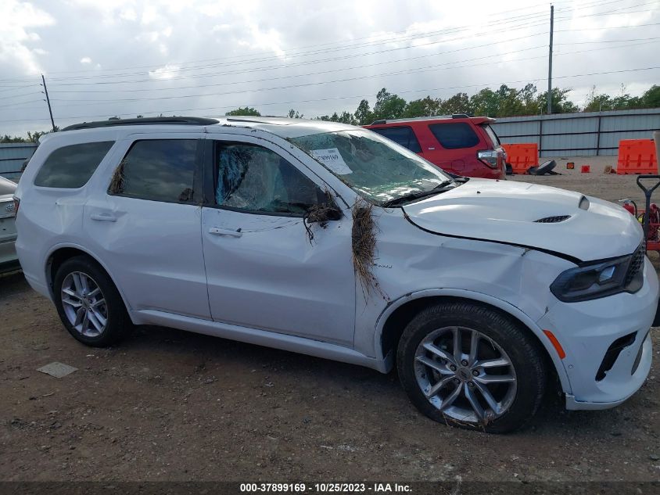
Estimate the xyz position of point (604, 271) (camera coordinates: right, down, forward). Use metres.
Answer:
(1.39, 0.12, 2.72)

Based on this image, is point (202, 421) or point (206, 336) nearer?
point (202, 421)

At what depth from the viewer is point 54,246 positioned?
4.42 meters

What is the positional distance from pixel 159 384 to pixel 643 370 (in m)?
3.12

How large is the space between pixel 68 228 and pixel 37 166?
2.63 ft

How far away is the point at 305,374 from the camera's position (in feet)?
12.8

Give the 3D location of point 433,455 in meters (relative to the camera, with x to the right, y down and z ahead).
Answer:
(0.55, 1.11, 2.86)

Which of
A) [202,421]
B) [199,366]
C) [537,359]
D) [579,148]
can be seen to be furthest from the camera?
[579,148]

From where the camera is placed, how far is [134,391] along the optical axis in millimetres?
3788

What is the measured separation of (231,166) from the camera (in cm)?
369

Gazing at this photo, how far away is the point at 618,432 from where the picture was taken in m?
3.00

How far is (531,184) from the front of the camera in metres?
3.88

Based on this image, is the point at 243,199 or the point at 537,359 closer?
the point at 537,359

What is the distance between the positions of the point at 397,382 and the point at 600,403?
1.33 m

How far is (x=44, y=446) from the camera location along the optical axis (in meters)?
3.15

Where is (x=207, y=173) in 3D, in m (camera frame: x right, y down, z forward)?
(-0.85, -0.52, 3.73)

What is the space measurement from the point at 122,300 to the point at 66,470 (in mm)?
1634

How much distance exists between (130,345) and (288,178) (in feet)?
7.47

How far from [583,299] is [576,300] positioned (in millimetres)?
41

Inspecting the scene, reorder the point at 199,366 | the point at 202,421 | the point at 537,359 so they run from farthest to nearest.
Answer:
the point at 199,366, the point at 202,421, the point at 537,359

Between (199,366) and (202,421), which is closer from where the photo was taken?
(202,421)

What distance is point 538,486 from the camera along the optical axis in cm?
258

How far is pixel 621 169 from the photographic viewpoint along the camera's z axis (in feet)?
59.5
